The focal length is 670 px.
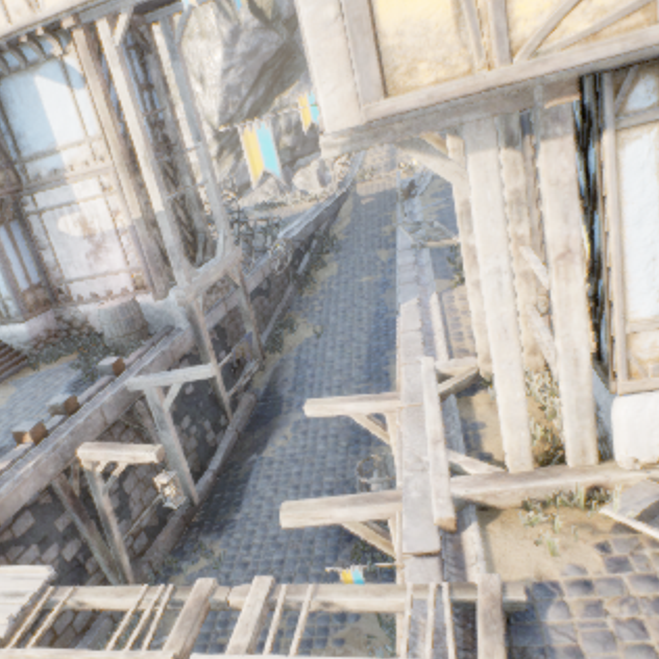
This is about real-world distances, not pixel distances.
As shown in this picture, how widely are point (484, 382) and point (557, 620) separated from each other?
4456 millimetres

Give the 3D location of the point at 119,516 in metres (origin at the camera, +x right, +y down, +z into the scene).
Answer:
(-4.00, 3.57, 12.01)

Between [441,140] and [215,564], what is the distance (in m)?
8.25

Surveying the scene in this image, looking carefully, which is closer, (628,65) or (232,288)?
(628,65)

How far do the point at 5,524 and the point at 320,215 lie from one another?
1820cm

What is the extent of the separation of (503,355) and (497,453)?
181 cm

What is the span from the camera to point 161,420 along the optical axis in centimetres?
1292

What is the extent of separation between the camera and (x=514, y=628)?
549 centimetres

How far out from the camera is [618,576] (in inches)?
230

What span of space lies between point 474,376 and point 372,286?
480 inches

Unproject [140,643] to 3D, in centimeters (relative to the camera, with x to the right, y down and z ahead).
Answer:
(-320, 532, 1054)

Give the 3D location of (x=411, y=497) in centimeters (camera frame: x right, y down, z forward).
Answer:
(86, 184, 725)

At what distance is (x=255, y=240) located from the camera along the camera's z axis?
20866 mm

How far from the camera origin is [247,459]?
1549 centimetres

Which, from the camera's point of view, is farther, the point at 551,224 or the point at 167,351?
the point at 167,351

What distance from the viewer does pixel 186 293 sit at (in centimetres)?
1511

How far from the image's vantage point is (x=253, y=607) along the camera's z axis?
5.94 meters

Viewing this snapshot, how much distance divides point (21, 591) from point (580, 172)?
23.5 ft

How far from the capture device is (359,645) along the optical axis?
9.78 metres

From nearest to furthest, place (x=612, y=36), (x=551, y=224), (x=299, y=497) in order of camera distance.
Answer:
1. (x=612, y=36)
2. (x=551, y=224)
3. (x=299, y=497)

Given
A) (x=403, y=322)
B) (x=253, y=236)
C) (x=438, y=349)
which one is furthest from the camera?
(x=253, y=236)

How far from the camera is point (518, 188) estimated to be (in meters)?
8.80

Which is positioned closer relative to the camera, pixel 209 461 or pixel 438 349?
pixel 438 349
